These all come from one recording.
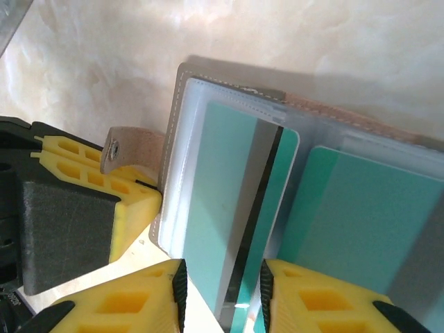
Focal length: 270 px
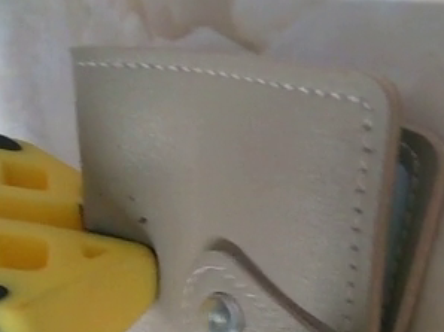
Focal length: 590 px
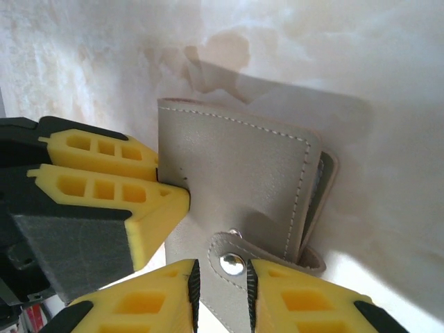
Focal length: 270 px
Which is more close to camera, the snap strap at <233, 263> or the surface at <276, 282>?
The surface at <276, 282>.

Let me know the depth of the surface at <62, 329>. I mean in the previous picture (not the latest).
110 mm.

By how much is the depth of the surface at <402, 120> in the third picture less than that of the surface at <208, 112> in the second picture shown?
26 mm.

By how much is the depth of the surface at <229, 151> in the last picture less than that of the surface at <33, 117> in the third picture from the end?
121 mm.

